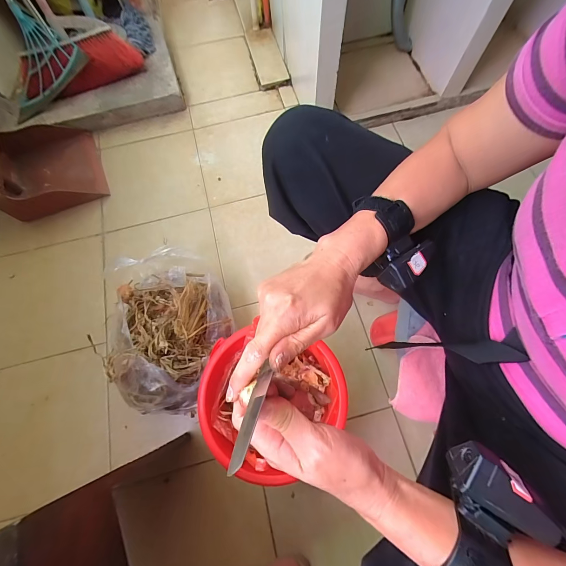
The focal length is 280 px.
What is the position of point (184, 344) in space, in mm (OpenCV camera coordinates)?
(-179, 111, 527)

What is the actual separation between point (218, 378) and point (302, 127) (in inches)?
15.26

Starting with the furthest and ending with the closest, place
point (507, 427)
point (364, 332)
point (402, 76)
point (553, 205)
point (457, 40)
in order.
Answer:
point (402, 76), point (457, 40), point (364, 332), point (507, 427), point (553, 205)

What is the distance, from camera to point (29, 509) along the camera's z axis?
587 millimetres

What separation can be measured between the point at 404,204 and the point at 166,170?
0.766m

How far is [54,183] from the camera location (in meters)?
0.836

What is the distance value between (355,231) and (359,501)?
21.9cm

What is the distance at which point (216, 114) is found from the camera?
0.909 metres

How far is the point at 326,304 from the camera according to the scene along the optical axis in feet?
0.776

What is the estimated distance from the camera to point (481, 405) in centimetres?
33.3

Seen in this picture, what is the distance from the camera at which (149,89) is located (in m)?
0.877

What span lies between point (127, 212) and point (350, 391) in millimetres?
752

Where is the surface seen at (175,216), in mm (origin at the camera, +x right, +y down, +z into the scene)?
(-302, -189, 796)

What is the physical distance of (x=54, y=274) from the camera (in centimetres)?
74.9

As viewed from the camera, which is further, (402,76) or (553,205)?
(402,76)

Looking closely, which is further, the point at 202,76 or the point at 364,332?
the point at 202,76

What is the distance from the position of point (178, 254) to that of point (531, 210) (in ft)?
1.883

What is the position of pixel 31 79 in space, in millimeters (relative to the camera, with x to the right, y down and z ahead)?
(-752, -608, 837)

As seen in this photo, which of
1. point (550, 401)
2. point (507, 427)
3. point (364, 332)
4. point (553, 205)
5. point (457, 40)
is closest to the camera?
point (553, 205)

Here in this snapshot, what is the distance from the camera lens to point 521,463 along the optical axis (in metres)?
0.288

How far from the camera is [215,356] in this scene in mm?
474

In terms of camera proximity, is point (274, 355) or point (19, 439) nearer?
point (274, 355)

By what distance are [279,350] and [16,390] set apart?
0.772 meters
